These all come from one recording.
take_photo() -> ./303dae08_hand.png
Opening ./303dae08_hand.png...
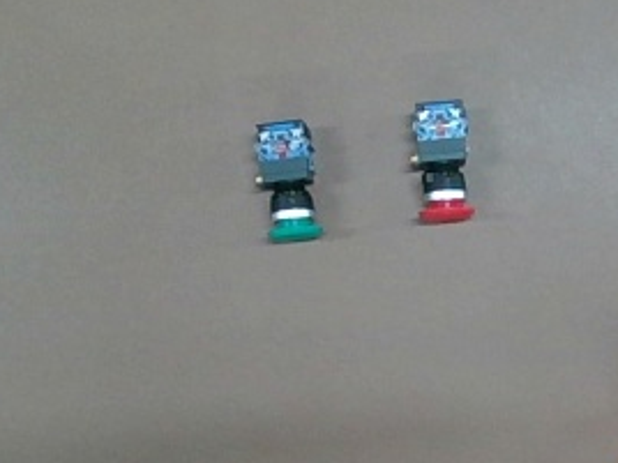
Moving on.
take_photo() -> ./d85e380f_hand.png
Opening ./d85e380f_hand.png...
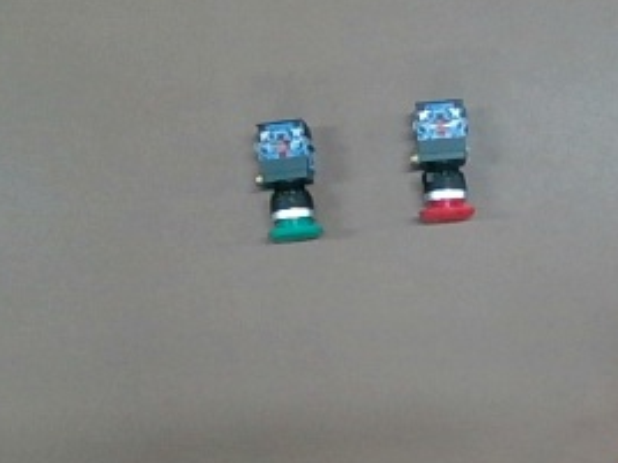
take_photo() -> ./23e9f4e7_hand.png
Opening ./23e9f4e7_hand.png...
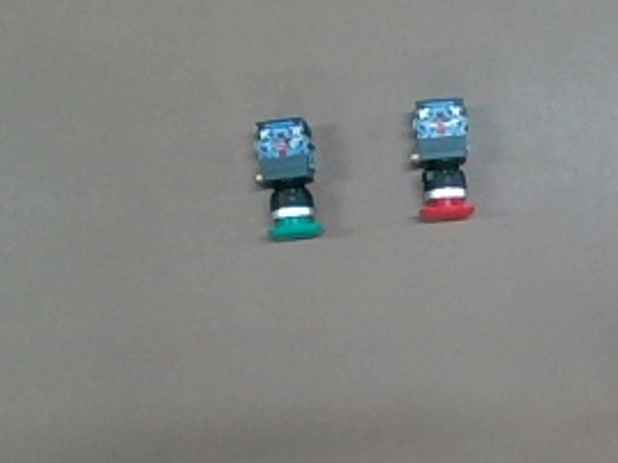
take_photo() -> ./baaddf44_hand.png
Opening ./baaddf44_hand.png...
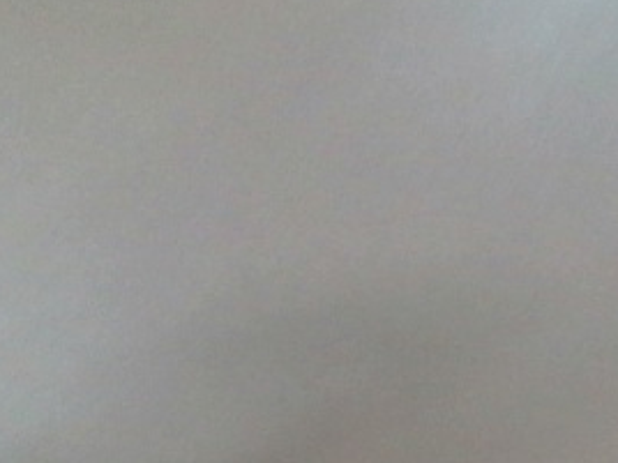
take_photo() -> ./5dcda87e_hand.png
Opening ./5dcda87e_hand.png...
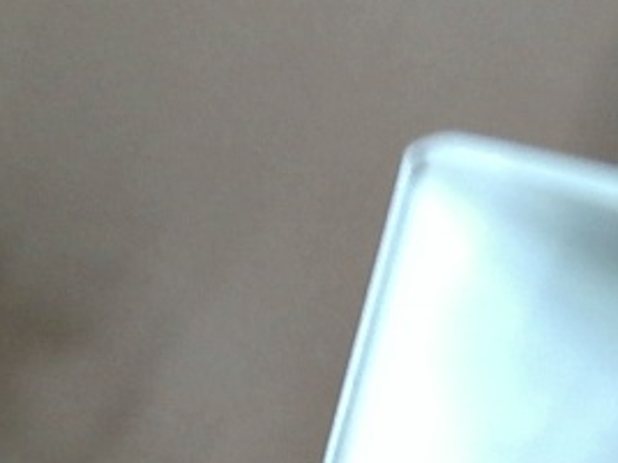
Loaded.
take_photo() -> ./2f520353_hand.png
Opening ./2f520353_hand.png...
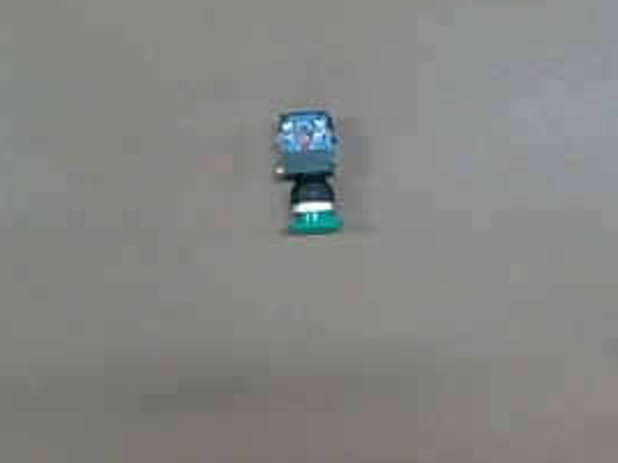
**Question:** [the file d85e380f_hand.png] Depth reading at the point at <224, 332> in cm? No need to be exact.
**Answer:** It's 66cm away.

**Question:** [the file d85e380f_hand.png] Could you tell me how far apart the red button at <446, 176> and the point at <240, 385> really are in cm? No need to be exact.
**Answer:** My estimate is 21cm.

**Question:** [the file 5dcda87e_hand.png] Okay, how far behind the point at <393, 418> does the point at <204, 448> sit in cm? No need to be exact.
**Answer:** Estimated 14cm.

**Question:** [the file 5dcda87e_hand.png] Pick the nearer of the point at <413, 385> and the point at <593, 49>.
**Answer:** The point at <413, 385> is closest.

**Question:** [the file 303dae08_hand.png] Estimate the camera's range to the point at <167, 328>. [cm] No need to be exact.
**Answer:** I'd say 67cm.

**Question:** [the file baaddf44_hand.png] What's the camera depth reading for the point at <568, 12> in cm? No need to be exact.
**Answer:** Depth: 39cm.

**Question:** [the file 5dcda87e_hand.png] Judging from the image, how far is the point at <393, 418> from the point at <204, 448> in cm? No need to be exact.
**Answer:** I get 16cm.

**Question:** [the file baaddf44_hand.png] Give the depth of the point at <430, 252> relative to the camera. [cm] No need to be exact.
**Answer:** The depth is 41cm.

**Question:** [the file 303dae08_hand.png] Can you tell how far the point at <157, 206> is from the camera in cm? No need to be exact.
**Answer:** 67cm from the camera.

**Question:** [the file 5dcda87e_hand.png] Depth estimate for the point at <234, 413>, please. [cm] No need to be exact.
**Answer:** About 38cm.

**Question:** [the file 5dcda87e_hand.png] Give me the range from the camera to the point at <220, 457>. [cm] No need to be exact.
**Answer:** Around 38cm.

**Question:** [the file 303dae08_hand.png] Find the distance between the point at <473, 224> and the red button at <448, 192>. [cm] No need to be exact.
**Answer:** roughly 4cm

